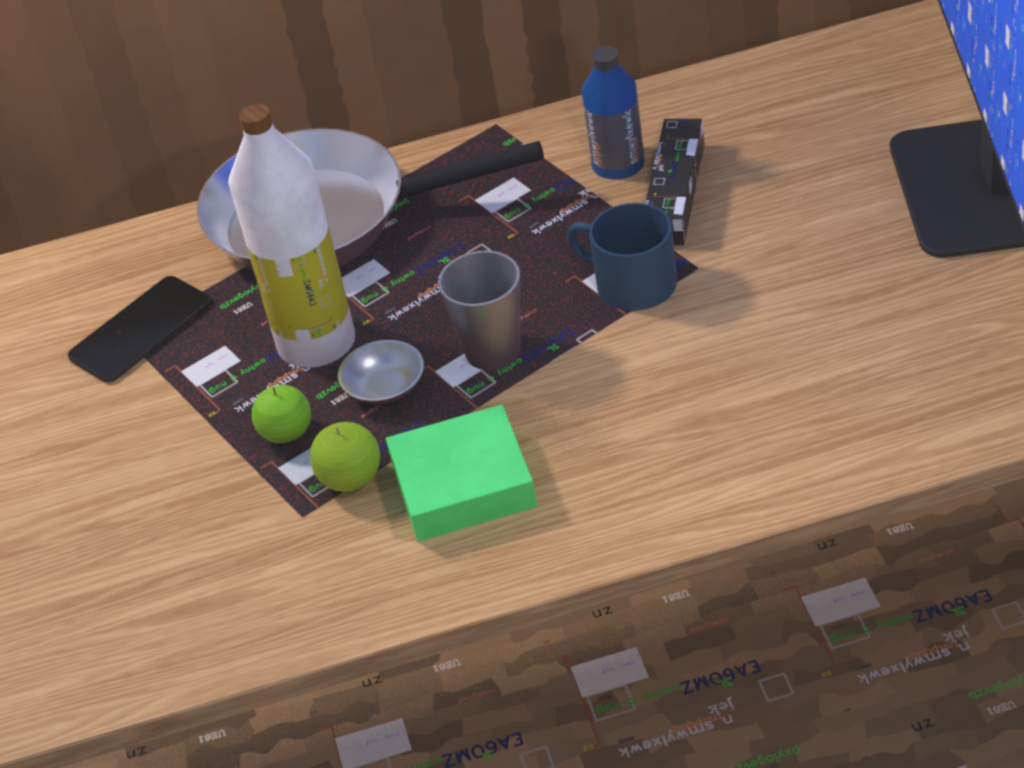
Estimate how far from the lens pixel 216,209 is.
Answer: 2.44 metres
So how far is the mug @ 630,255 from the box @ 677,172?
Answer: 0.19 metres
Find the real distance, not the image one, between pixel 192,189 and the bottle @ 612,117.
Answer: 0.68 metres
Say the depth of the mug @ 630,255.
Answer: 2.20 metres
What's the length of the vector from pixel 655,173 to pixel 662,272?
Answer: 0.17 metres
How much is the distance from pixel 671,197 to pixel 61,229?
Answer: 0.89 metres
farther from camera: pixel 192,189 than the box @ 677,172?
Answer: yes
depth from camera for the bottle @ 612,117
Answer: 2.36 metres
